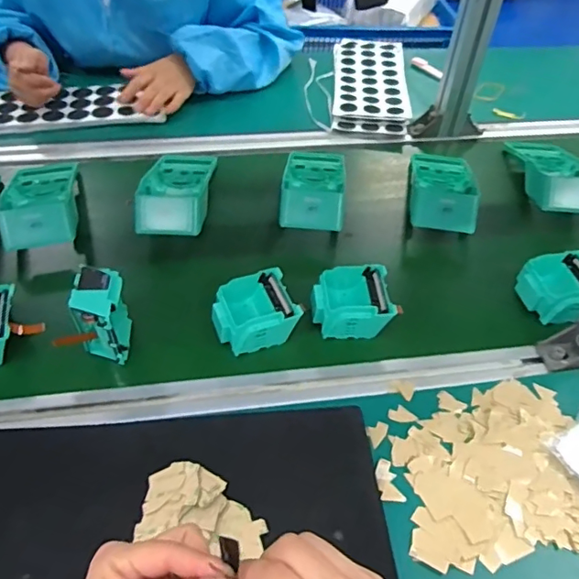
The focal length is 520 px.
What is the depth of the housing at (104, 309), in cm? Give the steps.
Opposite edges: (89, 266), (111, 360)
Actual size ≈ 9.6 cm
Apparent size = √((111 - 89)² + (360 - 266)²) = 97 px
Distance from the camera = focal length × actual size / apparent size = 520 × 9.6 / 97 = 51.5 cm
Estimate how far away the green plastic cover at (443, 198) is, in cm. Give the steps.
Opposite edges: (443, 155), (443, 230)
Actual size ≈ 10.2 cm
Apparent size = 230 - 155 = 75 px
Distance from the camera = focal length × actual size / apparent size = 520 × 10.2 / 75 = 70.7 cm
